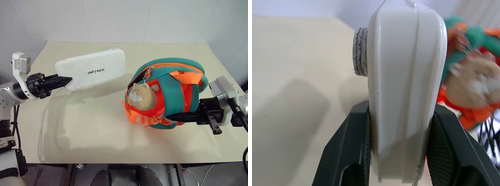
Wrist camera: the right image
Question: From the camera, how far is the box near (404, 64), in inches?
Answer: 2.7 inches.

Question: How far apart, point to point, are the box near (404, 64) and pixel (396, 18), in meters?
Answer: 0.017 meters.

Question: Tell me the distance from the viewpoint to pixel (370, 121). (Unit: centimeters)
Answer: 7.7 centimeters.

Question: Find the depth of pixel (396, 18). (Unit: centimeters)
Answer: 6.8 centimeters.

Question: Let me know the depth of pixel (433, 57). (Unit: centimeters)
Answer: 6.7 centimeters.

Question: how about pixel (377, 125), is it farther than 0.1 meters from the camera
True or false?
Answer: False.

